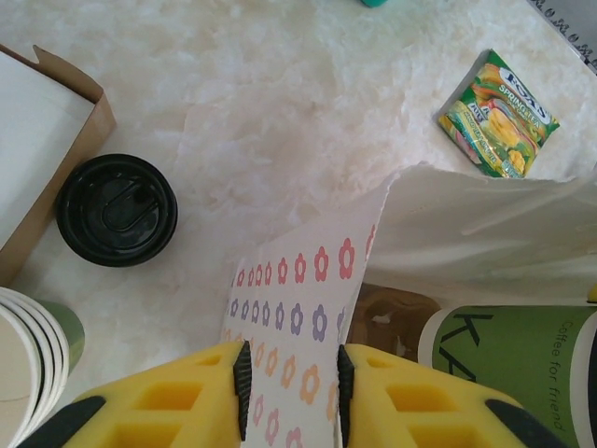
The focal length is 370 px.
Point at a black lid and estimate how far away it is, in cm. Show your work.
Location: (117, 210)
Endpoints: (57, 210), (176, 210)
Size in the image = 176 - 57 = 119 px
Real size ≈ 8.9 cm
Depth = focal length × real size / size in the image = 370 × 8.9 / 119 = 27.7 cm
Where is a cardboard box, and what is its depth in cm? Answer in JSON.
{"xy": [100, 123], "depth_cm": 29.7}
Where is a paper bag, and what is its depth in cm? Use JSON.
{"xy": [449, 237], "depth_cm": 18.8}
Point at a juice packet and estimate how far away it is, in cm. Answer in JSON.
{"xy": [496, 121], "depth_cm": 44.1}
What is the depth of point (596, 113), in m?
0.542
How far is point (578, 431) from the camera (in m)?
0.142
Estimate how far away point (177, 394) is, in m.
0.073
